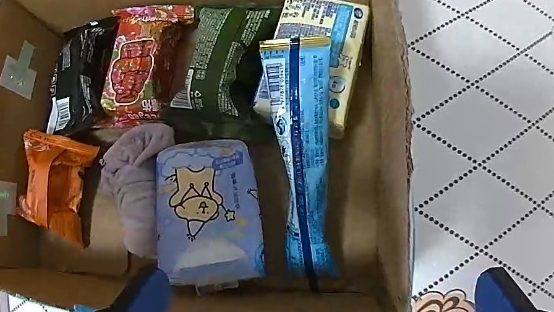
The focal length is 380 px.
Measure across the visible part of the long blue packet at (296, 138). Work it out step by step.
Actual span ≈ 15.2 cm
Opposite edges: (294, 37), (299, 275)
Span in pixels = √((299 − 294)² + (275 − 37)²) = 238 px
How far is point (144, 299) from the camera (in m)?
0.094
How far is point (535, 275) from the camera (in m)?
0.256
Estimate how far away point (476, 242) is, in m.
0.265
